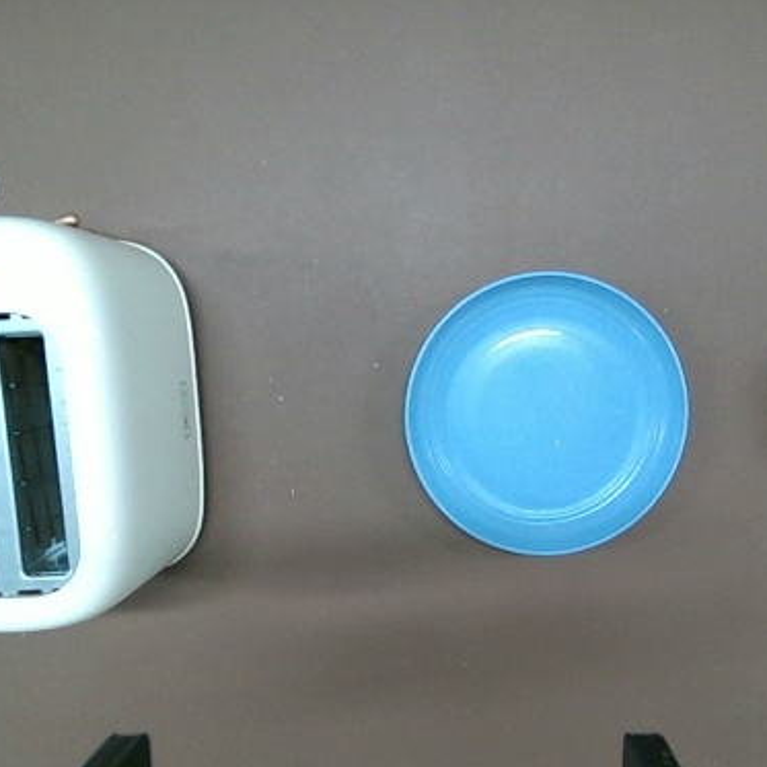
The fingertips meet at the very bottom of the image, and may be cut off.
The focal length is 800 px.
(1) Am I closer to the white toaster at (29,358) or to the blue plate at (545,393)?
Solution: The white toaster is closer.
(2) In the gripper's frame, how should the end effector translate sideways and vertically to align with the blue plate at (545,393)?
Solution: Shift 85 mm to the right and 66 mm up.
